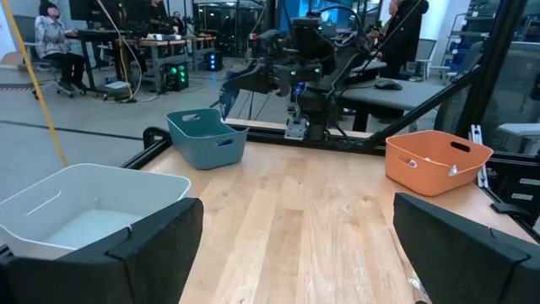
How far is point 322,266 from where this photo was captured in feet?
1.188

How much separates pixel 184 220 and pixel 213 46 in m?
5.446

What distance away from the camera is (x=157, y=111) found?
3543 mm

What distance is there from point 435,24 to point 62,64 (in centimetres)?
543.3

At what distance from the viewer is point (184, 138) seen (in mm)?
567

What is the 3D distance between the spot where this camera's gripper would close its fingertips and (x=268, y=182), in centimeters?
44.6

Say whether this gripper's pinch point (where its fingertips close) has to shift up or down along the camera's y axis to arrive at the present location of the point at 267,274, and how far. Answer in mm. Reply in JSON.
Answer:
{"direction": "down", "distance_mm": 133}

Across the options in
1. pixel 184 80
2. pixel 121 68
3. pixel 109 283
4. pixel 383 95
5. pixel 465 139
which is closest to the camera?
pixel 109 283

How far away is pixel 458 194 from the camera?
1.800 feet

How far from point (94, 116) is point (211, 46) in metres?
2.554

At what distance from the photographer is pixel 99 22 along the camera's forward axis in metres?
3.803

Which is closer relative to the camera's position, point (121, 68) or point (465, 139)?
point (465, 139)

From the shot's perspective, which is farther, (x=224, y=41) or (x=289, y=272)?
(x=224, y=41)

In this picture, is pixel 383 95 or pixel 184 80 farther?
pixel 184 80

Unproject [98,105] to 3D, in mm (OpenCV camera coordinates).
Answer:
(-2354, -670, 3664)

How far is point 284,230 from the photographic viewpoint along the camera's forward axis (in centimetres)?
42.6

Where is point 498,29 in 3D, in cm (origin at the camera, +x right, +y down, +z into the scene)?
(46.9, -26.1, 56.1)

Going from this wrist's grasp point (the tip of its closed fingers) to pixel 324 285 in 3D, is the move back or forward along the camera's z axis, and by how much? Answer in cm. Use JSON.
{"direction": "forward", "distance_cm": 22.6}

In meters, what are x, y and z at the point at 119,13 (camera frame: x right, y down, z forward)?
(-2.125, -1.967, 3.757)

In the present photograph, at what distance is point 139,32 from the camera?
397.3cm

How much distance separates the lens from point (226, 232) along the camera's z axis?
412 millimetres

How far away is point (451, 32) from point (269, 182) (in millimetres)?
4689

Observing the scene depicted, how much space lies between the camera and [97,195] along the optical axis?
0.427 metres

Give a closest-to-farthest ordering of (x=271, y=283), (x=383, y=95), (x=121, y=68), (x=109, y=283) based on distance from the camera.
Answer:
(x=109, y=283)
(x=271, y=283)
(x=383, y=95)
(x=121, y=68)

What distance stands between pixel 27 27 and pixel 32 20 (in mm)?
116

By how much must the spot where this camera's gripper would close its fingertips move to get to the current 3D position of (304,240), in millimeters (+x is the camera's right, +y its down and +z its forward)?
(37, 108, 297)

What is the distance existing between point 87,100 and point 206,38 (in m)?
2.170
